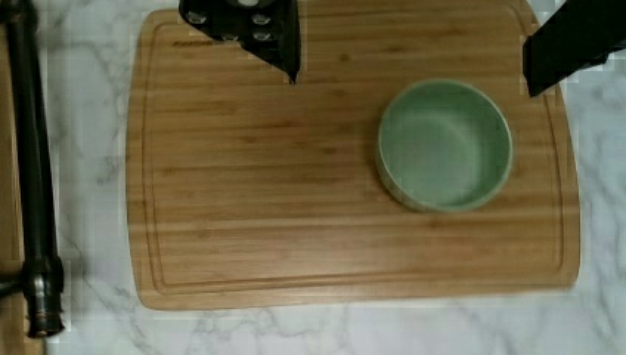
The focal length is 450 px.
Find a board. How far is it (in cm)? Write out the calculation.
Location: (347, 156)
Edge pixels: (127, 161), (570, 138)
Span in pixels = √((570 - 127)² + (161 - 138)²) = 444 px
Actual span ≈ 42.7 cm
Depth = focal length × actual span / span in pixels = 450 × 42.7 / 444 = 43.3 cm
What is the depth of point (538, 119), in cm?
45.4
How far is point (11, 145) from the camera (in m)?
0.41
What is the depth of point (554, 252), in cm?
43.0
